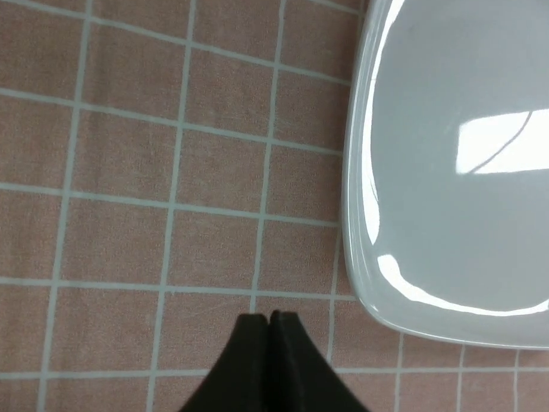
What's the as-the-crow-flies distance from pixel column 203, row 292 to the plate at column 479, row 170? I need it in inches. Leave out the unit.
7.4
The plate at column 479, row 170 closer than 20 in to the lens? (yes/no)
yes
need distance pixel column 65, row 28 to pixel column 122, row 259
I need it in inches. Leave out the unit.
4.1
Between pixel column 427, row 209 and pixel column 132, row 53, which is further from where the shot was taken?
pixel column 427, row 209
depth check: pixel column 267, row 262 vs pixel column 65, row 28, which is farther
pixel column 267, row 262
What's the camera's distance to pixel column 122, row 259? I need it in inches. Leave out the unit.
9.4
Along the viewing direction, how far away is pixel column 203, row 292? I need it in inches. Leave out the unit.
10.0
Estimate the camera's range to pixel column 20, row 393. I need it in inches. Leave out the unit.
8.5
